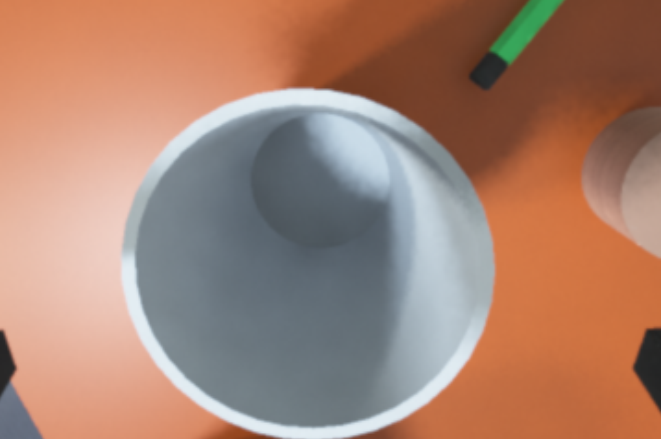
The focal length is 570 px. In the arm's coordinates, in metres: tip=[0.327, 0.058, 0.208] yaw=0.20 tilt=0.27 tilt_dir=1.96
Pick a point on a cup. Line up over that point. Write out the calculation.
Cup: pixel (307, 264)
Spot straight below the gripper: (332, 189)
Offset right in the image ~ -0.009 m
Offset up in the image ~ -0.024 m
Image right, in the arm's axes = (cos(yaw), sin(yaw)) = (cos(0.20), sin(0.20)) = (0.980, 0.199)
Image up, in the arm's axes = (-sin(yaw), cos(yaw)) = (-0.199, 0.980)
Move = offset right * image right + offset up * image up = -0.009 * (0.980, 0.199) + (-0.024) * (-0.199, 0.980) = (-0.004, -0.025) m
Goal = tip + move = (0.327, 0.058) + (-0.004, -0.025) = (0.323, 0.033) m
Length of the move = sqrt((-0.004)**2 + (-0.025)**2) = 0.025 m
Lined up before the move (within 0.02 m)? 0.025 >= 0.02, so no
